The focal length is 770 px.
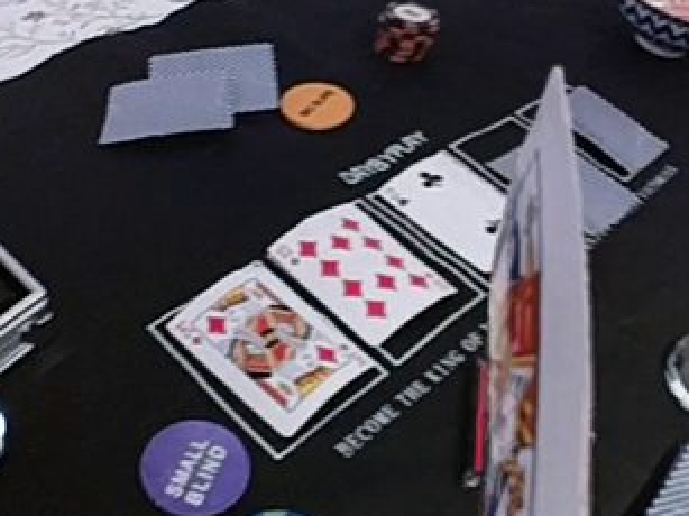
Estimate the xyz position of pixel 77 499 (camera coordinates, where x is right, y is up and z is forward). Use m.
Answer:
(-0.114, -0.100, 0.299)

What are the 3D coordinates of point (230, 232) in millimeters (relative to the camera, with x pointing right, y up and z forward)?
(-63, 14, 418)

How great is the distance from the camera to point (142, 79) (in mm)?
498

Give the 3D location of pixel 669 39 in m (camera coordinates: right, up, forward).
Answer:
(0.277, 0.190, 0.599)

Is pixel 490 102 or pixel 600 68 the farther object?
pixel 600 68

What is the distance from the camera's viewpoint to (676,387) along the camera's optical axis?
0.365m

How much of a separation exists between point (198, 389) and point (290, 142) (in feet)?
0.623

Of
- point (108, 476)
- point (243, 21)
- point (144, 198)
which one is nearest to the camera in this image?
point (108, 476)

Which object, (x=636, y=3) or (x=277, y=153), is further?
(x=636, y=3)

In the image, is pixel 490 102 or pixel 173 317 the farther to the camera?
pixel 490 102

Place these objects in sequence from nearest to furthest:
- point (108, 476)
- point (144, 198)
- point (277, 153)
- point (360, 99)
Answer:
point (108, 476) < point (144, 198) < point (277, 153) < point (360, 99)

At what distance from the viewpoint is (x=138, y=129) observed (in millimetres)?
465

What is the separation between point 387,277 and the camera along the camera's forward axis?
397 millimetres

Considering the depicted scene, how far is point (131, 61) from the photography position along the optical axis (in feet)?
1.721

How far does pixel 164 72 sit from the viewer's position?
0.498m

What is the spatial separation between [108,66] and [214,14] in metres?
0.106

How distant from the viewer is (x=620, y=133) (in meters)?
0.527

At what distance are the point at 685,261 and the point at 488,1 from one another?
33.2 cm

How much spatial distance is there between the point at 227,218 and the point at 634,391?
237mm

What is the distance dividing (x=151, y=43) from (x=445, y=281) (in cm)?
29.6

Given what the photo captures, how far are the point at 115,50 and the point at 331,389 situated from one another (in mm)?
325

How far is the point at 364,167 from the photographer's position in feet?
1.537

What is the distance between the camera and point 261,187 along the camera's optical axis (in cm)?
44.6
